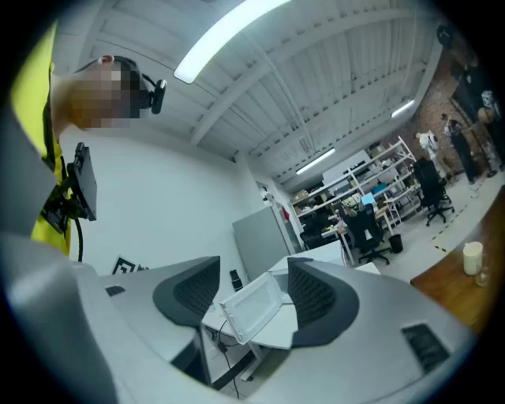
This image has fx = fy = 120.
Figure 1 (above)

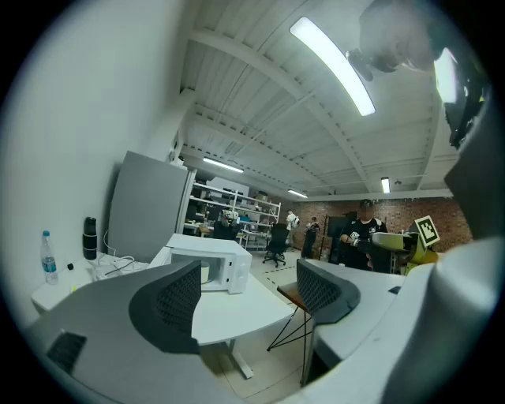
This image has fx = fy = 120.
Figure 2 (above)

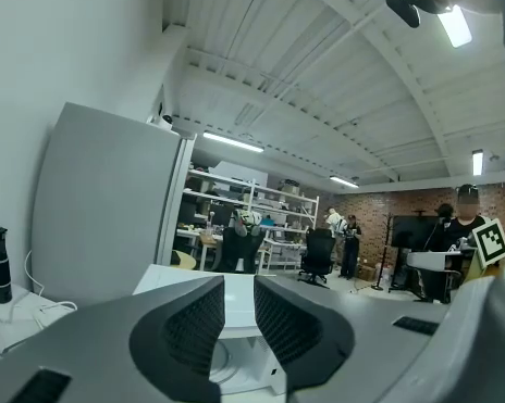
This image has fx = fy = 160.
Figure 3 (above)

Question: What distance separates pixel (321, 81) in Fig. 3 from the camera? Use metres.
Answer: 1.66 meters

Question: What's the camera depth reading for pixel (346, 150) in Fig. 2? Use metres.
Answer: 1.87 meters

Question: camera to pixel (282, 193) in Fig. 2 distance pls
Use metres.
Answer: 5.43 meters

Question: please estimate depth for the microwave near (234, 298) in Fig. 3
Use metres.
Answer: 0.39 meters

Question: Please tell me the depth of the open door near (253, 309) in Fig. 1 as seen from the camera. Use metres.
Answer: 0.50 meters

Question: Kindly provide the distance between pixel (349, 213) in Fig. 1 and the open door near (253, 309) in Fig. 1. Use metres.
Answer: 1.87 meters

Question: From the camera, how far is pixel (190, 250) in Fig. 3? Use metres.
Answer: 2.44 meters

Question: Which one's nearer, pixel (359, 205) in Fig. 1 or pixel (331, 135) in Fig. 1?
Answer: pixel (359, 205) in Fig. 1

